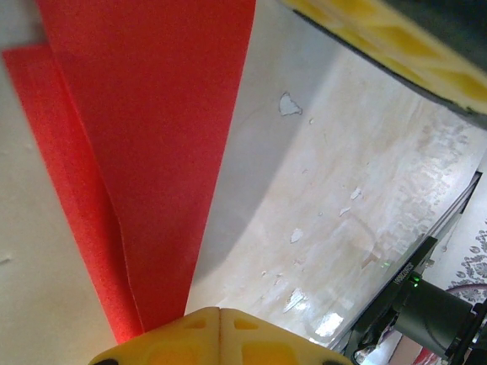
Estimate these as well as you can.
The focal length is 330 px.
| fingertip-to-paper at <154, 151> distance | 5.6cm |
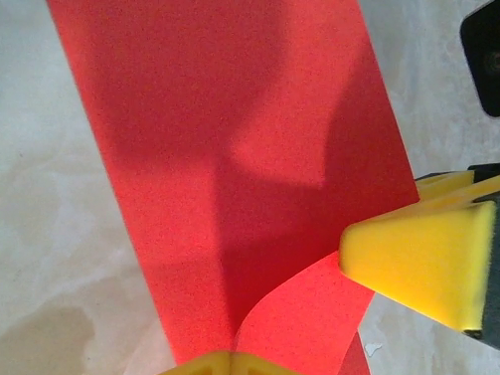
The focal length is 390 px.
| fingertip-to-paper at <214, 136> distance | 7.2cm |
